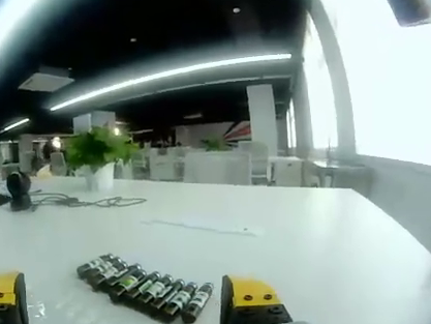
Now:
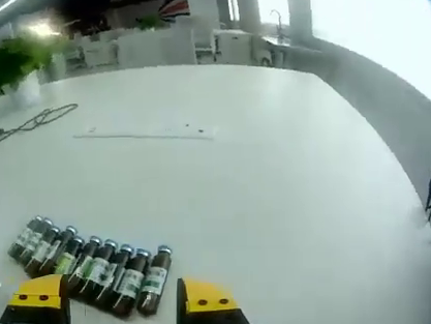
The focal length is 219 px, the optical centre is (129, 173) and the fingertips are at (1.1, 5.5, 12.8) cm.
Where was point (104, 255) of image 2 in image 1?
[162, 282]
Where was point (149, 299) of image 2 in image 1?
[193, 308]
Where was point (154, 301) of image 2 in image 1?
[196, 311]
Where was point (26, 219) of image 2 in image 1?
[95, 258]
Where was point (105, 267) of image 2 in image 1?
[162, 288]
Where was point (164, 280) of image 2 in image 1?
[206, 299]
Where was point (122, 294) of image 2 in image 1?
[172, 303]
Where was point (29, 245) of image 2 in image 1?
[99, 268]
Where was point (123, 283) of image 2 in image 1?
[174, 297]
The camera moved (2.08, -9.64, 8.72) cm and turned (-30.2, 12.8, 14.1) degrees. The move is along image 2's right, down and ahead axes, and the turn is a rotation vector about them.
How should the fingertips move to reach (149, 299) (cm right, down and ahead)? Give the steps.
In image 1: (193, 308)
Lens distortion: significant, but it mostly cancels in the depth
Without the rotation = (193, 308) rotated by (30.2, -12.8, -14.1) degrees = (149, 167)
Shift in y = 167 - 299 = -132 px
Pixels from centre = 167 - 173 = -6 px
Depth = (focal length * move down - pixels from centre * move ahead) / shift = (219 * (-9.64) - (-6) * 8.72) / (-132) = (-2111.16 - (-52.32)) / (-132) = -2058.84 / (-132) = 15.6 cm
Right of the camera ~ 1.6 cm
Down from the camera ~ 10.2 cm
From the fingertips = (right, down, depth) - fingertips = (1.6, 10.2, 15.6) - (1.1, 5.5, 12.8) = (0.5, 4.7, 2.8) cm
Between the fingers? no
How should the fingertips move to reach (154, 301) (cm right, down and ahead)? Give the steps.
In image 1: (196, 311)
Lens distortion: significant, but it mostly cancels in the depth
Without the rotation = (196, 311) rotated by (30.2, -12.8, -14.1) degrees = (152, 168)
Shift in y = 168 - 301 = -133 px
Pixels from centre = 168 - 173 = -5 px
Depth = (focal length * move down - pixels from centre * move ahead) / shift = (219 * (-9.64) - (-5) * 8.72) / (-133) = (-2111.16 - (-43.6)) / (-133) = -2067.56 / (-133) = 15.5 cm
Right of the camera ~ 2.0 cm
Down from the camera ~ 10.4 cm
From the fingertips = (right, down, depth) - fingertips = (2.0, 10.4, 15.5) - (1.1, 5.5, 12.8) = (0.9, 4.9, 2.7) cm
Between the fingers? no
